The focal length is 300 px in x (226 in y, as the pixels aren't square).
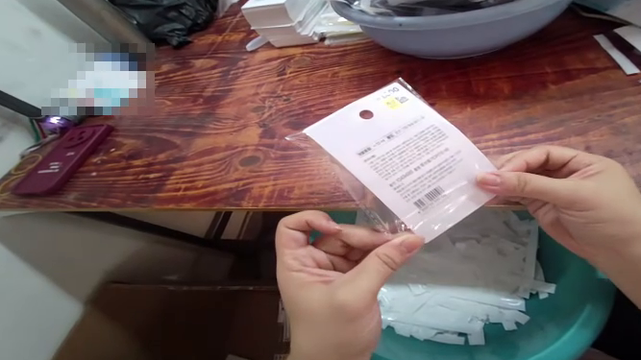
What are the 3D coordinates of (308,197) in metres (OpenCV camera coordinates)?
(-0.011, 0.024, 0.336)

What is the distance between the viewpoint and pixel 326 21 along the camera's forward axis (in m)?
0.520

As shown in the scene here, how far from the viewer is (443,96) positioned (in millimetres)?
345

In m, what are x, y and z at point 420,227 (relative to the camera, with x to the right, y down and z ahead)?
(0.067, 0.042, 0.195)

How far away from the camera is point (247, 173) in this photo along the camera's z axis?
0.391 metres

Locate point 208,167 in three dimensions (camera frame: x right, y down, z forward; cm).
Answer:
(-14.1, -2.4, 42.6)

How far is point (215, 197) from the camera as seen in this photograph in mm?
387

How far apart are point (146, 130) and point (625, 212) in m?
0.613

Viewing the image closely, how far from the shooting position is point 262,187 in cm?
36.8

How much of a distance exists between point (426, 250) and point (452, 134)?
0.798 feet

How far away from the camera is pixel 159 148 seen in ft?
1.629

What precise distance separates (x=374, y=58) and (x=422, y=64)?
0.083 meters

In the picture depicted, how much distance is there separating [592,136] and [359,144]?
243 mm

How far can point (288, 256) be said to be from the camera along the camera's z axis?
21.2 centimetres

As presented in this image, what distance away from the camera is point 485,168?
196 mm

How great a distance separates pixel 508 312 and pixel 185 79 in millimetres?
694

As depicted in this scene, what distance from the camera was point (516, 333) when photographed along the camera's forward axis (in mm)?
285

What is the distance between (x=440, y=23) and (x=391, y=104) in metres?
0.173
